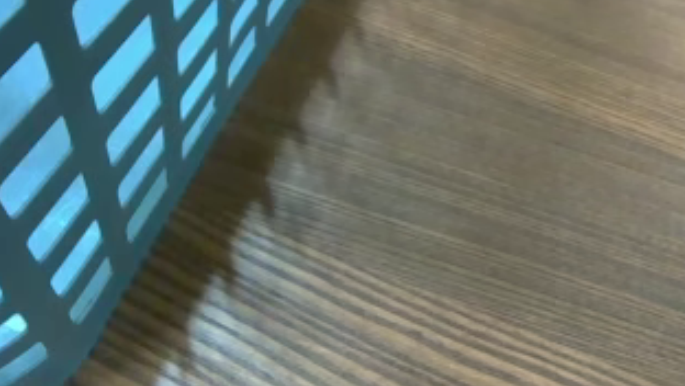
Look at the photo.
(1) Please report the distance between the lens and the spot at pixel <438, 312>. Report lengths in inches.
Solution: About 11.0 inches.
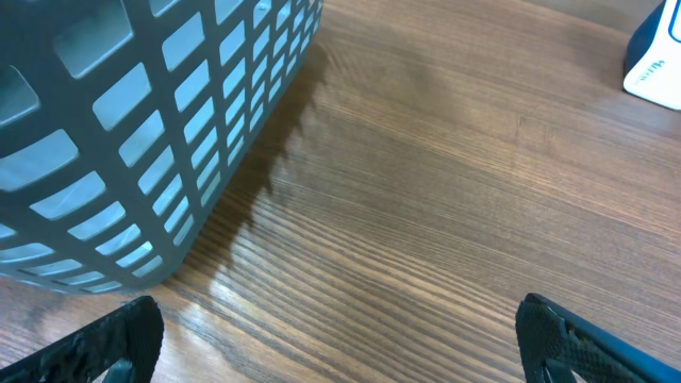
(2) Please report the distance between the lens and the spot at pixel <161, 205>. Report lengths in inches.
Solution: About 7.0 inches.
